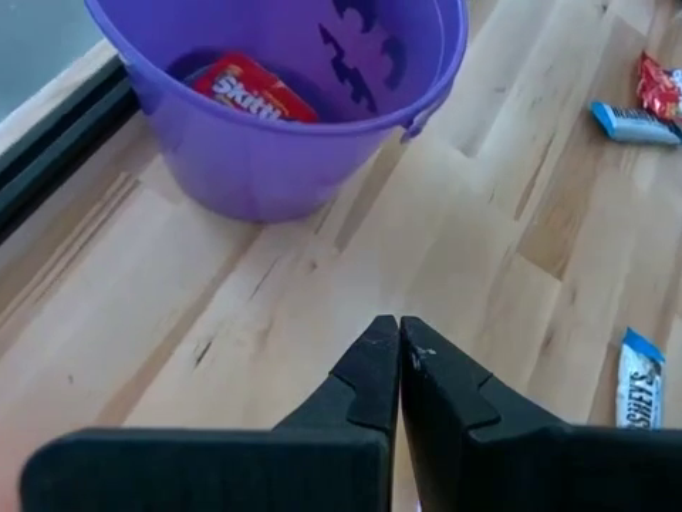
### Less than 300 mm between the lens and the spot at [117, 87]? Reply YES or NO.
YES.

### Taking the spot at [98, 169] as the reference, how far behind it is the spot at [532, 141] in depth (mm)? Number only.
87

### Is the spot at [593, 369] in front of the spot at [677, 229], as seen from the camera? Reply YES or NO.
YES.

